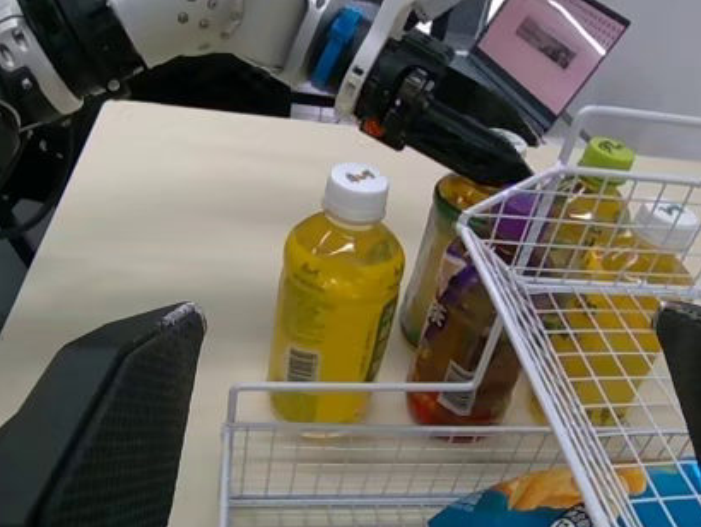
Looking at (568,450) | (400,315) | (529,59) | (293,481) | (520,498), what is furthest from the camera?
(529,59)

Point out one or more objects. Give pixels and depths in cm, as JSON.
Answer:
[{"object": "laptop", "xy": [547, 35], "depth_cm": 110.2}]

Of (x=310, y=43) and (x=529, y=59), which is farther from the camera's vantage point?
(x=529, y=59)

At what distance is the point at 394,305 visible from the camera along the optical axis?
34.2cm

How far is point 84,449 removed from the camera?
0.06 meters

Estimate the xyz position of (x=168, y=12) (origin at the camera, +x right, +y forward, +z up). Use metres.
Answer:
(-0.089, 0.332, 0.123)

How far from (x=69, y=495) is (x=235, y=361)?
349 mm

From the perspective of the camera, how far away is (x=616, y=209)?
347mm

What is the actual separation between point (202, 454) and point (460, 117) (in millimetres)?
222

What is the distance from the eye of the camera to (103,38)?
0.33m

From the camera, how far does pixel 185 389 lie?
92 millimetres

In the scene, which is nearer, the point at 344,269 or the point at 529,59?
the point at 344,269

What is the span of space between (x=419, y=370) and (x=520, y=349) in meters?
0.19

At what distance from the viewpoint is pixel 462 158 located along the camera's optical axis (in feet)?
1.16

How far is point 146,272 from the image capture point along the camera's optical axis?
1.501 feet

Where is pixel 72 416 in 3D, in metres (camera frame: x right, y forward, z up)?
(-0.027, 0.066, -0.015)

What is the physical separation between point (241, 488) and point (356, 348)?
0.09 m

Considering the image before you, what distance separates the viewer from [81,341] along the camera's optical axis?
7.9 centimetres
